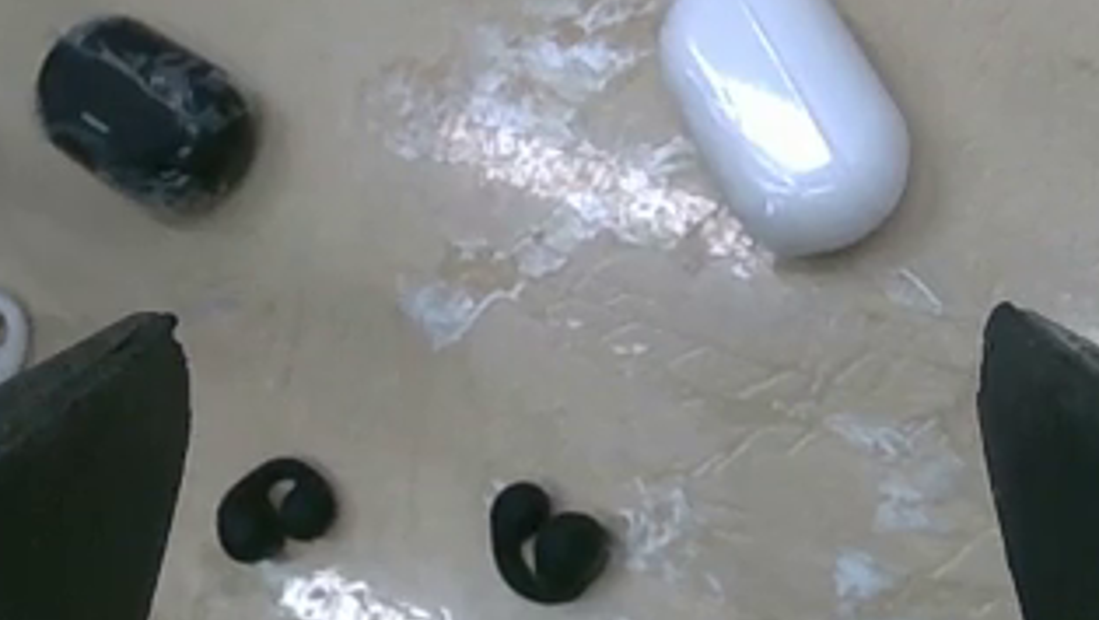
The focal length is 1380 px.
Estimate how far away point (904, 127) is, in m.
0.279
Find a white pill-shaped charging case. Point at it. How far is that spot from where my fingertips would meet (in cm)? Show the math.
Where the fingertips would meet: pixel (578, 342), depth: about 14.9 cm
White pill-shaped charging case: pixel (792, 117), depth: about 27.5 cm
Forward = object depth - fingertip depth = 27.5 - 14.9 = 12.6 cm
Right of the fingertips: about 4.1 cm
Down from the fingertips: about -3.0 cm
Total distance = sqrt(forward^2 + right^2 + down^2) = sqrt(12.6^2 + 4.1^2 + (-3.0)^2) = 13.6 cm
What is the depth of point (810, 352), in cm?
28.5
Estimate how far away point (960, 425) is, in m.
0.270
